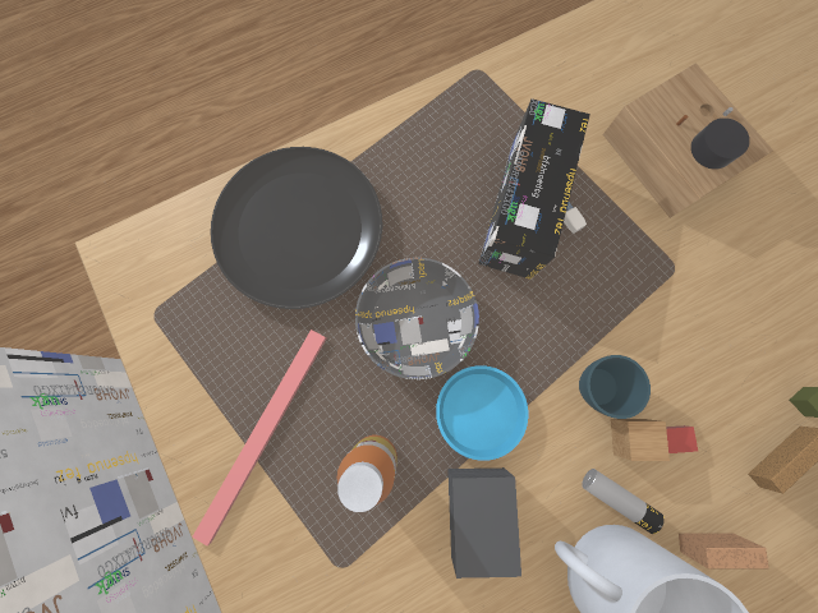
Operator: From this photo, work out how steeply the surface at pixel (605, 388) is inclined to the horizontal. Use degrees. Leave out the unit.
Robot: 0
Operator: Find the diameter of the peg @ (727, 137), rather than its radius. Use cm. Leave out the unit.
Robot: 4.2
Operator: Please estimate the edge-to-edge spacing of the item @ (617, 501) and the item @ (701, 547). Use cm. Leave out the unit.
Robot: 2.7
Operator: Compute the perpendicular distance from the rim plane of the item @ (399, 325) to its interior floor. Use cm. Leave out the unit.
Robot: 2.9
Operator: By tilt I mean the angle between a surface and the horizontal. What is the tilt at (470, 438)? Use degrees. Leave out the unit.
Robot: 0
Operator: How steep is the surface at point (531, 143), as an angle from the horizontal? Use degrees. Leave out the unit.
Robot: 0
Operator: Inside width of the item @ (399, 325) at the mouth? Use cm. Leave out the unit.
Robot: 11.3
